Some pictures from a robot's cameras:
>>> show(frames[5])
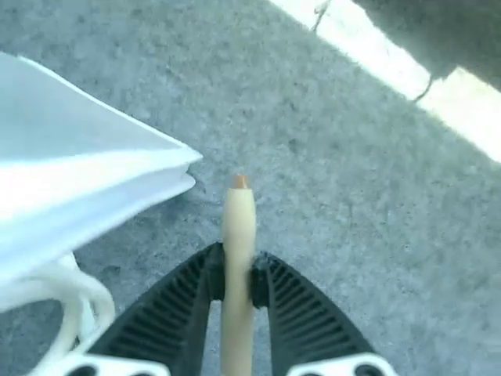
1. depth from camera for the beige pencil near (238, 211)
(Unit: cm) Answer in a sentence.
Relative to the camera, the beige pencil near (238, 211) sits at a depth of 12.0 cm.
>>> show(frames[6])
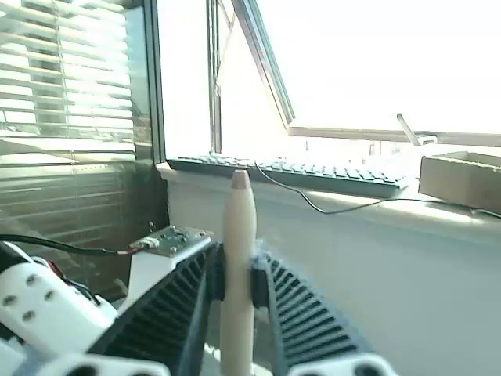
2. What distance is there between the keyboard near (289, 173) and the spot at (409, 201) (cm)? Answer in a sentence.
The vector from the keyboard near (289, 173) to the spot at (409, 201) has a length of 17.8 cm.
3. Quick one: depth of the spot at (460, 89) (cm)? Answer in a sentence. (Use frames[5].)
In camera coordinates, the spot at (460, 89) has a depth of 26.4 cm.
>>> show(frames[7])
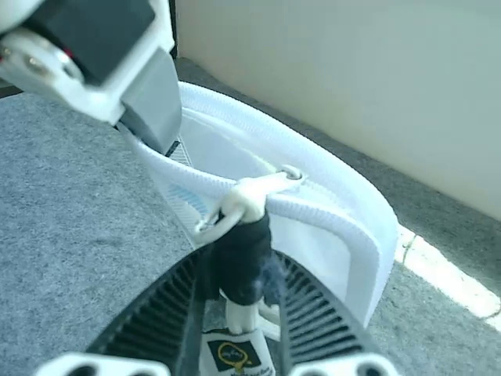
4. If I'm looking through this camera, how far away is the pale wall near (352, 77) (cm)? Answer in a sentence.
Seen from the camera, the pale wall near (352, 77) lies at a depth of 50.0 cm.
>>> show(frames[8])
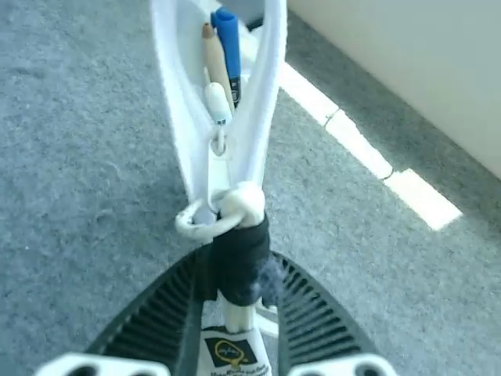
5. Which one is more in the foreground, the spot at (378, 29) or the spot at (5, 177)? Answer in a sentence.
Of the spot at (378, 29) and the spot at (5, 177), the camera is closer to the spot at (5, 177).
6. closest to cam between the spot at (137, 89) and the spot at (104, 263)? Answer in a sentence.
Of the spot at (137, 89) and the spot at (104, 263), the shallower in depth is the spot at (104, 263).
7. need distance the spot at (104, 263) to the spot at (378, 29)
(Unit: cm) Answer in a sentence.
The distance of the spot at (104, 263) from the spot at (378, 29) is about 42.9 cm.
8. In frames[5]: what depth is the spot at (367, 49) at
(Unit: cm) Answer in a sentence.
The camera depth at the spot at (367, 49) is 26.2 cm.
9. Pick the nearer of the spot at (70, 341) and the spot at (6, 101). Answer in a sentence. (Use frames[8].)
The nearer to the camera, of the spot at (70, 341) and the spot at (6, 101), is the spot at (70, 341).
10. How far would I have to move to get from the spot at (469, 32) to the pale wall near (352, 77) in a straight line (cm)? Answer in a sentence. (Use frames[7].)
The pale wall near (352, 77) lies at a distance from the spot at (469, 32) of about 15.4 cm.
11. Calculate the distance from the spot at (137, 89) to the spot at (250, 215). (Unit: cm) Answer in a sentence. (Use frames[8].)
The actual distance between the spot at (137, 89) and the spot at (250, 215) is close to 31.2 cm.
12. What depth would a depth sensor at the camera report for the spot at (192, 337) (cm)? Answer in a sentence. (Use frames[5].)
The camera depth at the spot at (192, 337) is 9.0 cm.
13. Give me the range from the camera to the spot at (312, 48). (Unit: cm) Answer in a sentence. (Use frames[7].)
The depth of the spot at (312, 48) is 52.5 cm.
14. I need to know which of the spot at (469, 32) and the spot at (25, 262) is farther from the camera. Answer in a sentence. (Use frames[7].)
Of the spot at (469, 32) and the spot at (25, 262), the more remote from the camera is the spot at (469, 32).
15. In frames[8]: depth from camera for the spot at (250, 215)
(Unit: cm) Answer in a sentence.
The camera's distance to the spot at (250, 215) comes out to 8.7 cm.
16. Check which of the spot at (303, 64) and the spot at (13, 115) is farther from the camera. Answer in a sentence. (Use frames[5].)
Between the spot at (303, 64) and the spot at (13, 115), the object deeper in the scene is the spot at (303, 64).
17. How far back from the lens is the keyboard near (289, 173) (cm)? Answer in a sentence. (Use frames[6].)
Measured from the camera, the keyboard near (289, 173) is 54.8 cm away.
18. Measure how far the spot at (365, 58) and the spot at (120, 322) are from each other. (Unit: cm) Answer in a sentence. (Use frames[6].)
A straight line from the spot at (365, 58) to the spot at (120, 322) would be 92.5 cm long.
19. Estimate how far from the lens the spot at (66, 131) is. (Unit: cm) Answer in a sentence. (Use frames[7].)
The z-distance from the camera to the spot at (66, 131) is 49.9 cm.
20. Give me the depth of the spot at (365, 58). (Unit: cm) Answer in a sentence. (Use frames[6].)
Along the camera's viewing axis, the spot at (365, 58) is 88.7 cm out.
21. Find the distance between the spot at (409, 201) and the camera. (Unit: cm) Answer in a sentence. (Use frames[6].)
Seen from the camera, the spot at (409, 201) lies at a depth of 45.5 cm.
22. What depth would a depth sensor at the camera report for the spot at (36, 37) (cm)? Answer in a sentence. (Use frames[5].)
The spot at (36, 37) has a depth from the camera of 23.3 cm.
